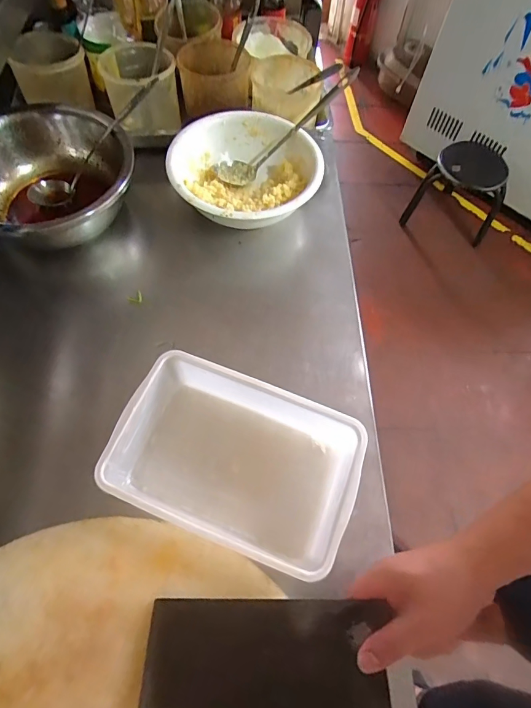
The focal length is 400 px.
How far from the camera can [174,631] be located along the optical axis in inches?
14.54

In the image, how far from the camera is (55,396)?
0.56 metres

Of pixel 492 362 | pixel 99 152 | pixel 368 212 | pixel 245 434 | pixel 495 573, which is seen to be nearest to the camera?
pixel 495 573

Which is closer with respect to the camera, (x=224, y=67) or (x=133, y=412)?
(x=133, y=412)

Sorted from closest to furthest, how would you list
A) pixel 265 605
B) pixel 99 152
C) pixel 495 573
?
pixel 495 573
pixel 265 605
pixel 99 152

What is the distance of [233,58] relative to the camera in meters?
0.73

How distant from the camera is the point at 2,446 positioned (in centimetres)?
52.2

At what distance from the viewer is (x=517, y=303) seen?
1682mm

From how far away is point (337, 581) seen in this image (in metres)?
0.46

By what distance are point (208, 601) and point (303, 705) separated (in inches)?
4.50

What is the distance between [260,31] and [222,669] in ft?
3.47

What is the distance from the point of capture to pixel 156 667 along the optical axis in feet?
1.17

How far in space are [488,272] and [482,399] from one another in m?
0.59

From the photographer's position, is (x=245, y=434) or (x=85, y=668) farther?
(x=245, y=434)

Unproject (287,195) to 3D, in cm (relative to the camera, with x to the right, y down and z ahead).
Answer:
(3.7, -26.5, 67.1)

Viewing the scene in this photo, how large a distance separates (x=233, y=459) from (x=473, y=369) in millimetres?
1365

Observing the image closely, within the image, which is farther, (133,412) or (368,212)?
(368,212)

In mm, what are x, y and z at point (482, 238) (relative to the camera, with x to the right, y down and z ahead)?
(997, -530, 1853)

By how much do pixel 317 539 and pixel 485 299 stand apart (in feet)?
5.14

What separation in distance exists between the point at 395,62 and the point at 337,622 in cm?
253.5

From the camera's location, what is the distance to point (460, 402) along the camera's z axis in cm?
148.0

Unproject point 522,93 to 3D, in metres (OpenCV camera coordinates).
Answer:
(0.966, -0.978, 1.513)

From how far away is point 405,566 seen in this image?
36.3 centimetres
